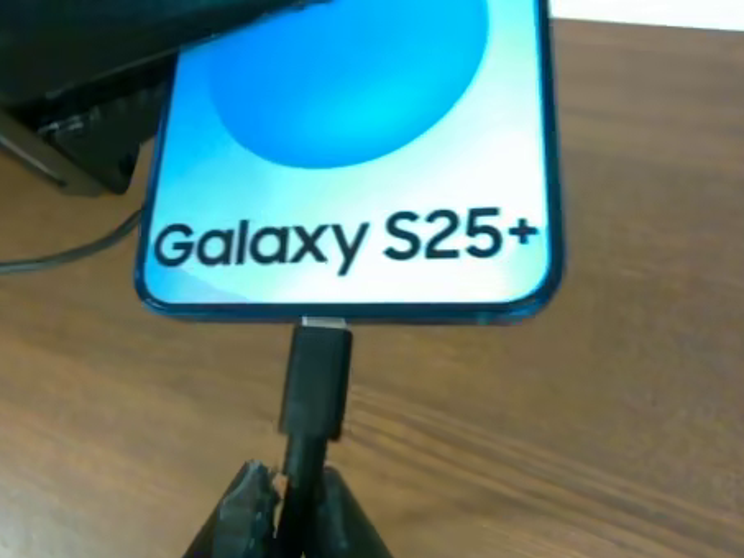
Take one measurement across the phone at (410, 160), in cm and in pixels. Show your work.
Actual size ~ 7.6 cm
Endpoints: (155, 160), (557, 160)
Size in the image = 557 - 155 = 402 px
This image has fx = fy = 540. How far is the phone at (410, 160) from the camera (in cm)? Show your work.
Distance = focal length * actual size / size in the image = 540 * 7.6 / 402 = 10.2 cm
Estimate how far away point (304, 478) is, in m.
0.088
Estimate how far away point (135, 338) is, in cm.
41.2
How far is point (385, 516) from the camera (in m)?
0.323
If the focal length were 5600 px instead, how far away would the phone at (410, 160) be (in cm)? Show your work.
Distance = focal length * actual size / size in the image = 5600 * 7.6 / 402 = 105.9 cm
